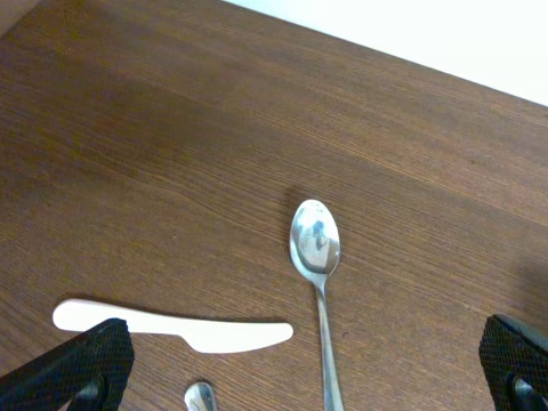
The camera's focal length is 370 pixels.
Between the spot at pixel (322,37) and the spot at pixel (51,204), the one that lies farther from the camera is the spot at pixel (322,37).
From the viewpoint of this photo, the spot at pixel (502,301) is 28.4 cm away.
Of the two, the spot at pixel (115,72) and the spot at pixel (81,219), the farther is the spot at pixel (115,72).
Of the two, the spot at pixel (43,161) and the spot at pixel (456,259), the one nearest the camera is the spot at pixel (456,259).
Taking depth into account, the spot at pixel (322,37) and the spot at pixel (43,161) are 31.3 cm apart.
